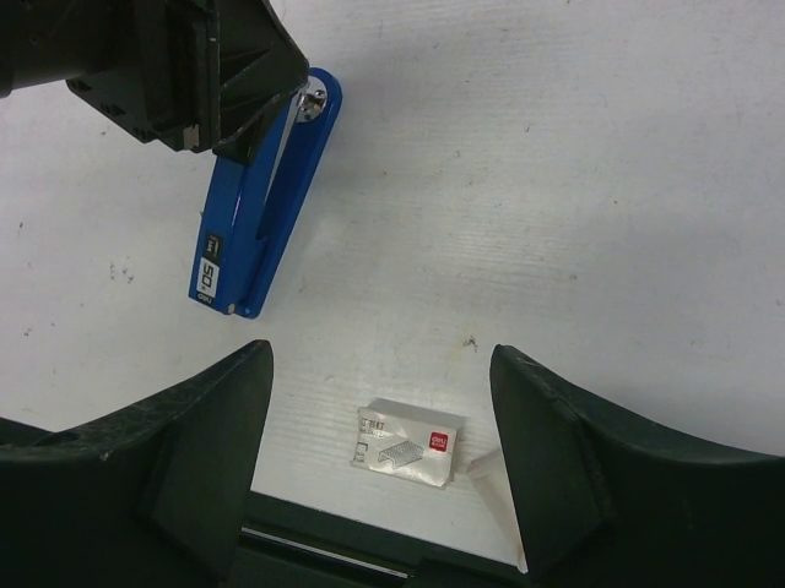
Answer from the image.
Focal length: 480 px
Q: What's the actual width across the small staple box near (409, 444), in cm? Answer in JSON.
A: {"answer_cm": 5}
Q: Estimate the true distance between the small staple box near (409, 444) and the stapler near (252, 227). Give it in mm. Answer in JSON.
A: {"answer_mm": 140}
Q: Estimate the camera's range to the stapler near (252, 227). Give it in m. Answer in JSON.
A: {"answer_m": 0.26}
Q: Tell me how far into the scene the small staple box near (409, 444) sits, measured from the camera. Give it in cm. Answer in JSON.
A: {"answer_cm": 24}
